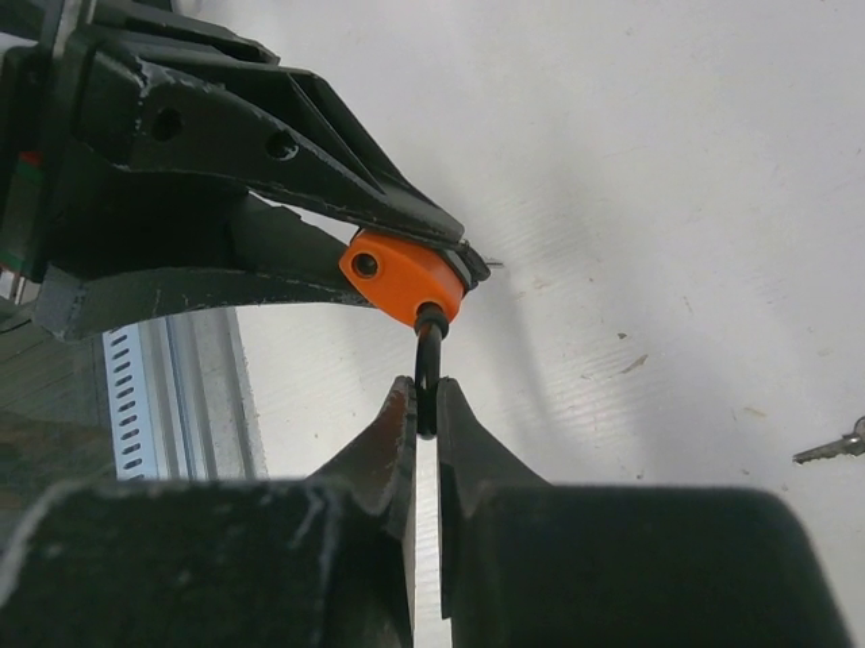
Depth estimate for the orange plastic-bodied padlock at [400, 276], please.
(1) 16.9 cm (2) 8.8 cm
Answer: (1)
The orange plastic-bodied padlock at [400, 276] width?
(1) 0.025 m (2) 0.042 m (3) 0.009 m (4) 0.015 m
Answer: (1)
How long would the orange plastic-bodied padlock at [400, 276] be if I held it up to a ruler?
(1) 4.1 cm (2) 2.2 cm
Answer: (1)
